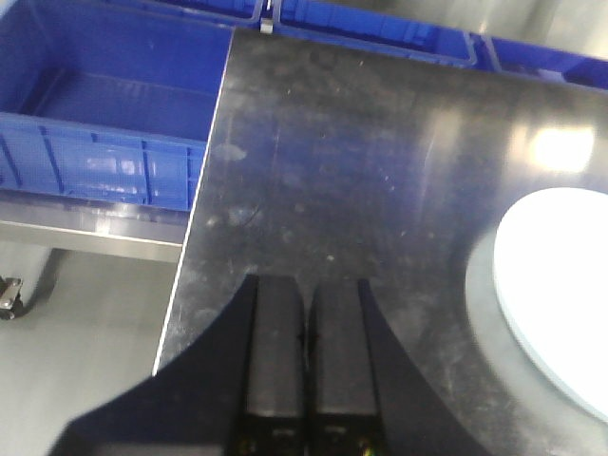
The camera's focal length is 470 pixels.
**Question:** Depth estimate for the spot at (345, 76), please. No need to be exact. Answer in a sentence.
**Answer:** Relative to the camera, the spot at (345, 76) sits at a depth of 44 cm.

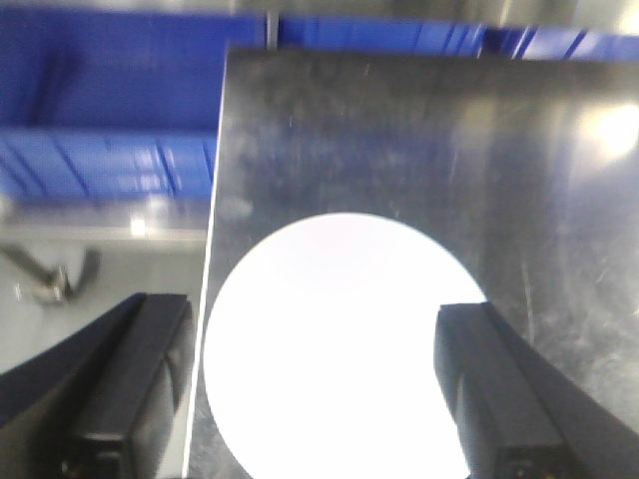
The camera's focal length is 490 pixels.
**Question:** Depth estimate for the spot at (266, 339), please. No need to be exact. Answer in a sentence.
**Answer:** Relative to the camera, the spot at (266, 339) sits at a depth of 32 cm.

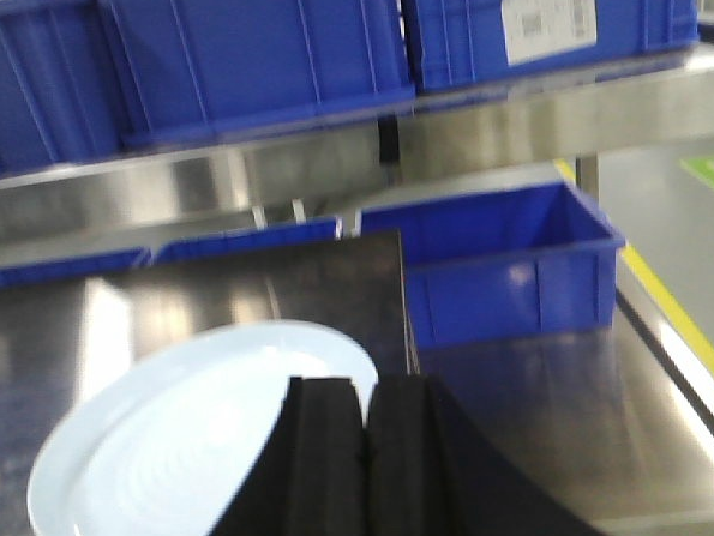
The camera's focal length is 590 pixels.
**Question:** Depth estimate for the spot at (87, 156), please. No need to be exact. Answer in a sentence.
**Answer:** Relative to the camera, the spot at (87, 156) sits at a depth of 69 cm.

